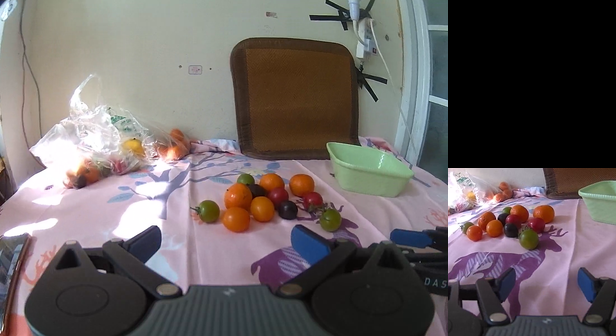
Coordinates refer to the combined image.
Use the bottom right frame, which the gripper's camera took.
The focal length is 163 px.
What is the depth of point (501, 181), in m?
0.60
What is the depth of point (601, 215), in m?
0.26
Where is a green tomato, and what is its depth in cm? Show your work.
Position in the image: (529, 239)
Edge pixels: (521, 232), (536, 246)
Size in the image = √((536 − 521)² + (246 − 232)²) = 21 px
True size ≈ 2.9 cm
Depth = focal length × true size / size in the image = 163 × 2.9 / 21 = 22.5 cm
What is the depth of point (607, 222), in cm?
26.7
